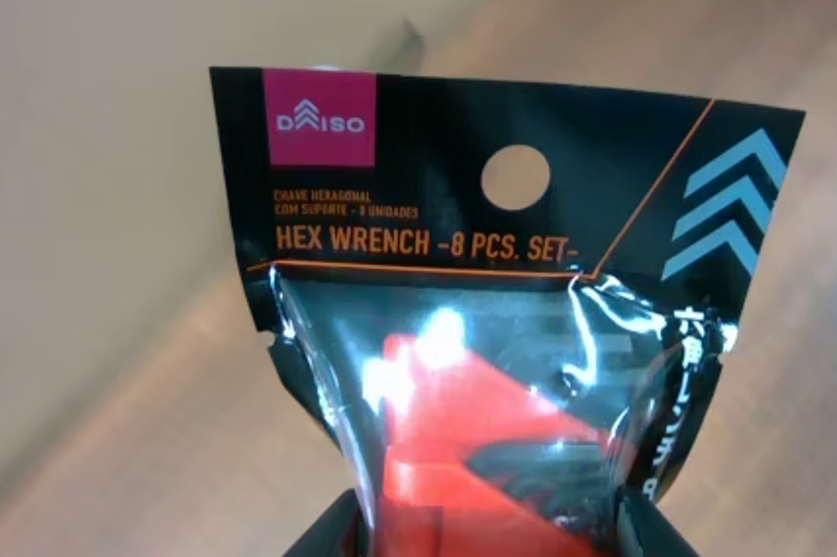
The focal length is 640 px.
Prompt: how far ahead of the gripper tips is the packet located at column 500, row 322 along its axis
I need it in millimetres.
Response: 17 mm.

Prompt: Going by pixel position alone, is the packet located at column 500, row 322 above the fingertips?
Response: Yes.

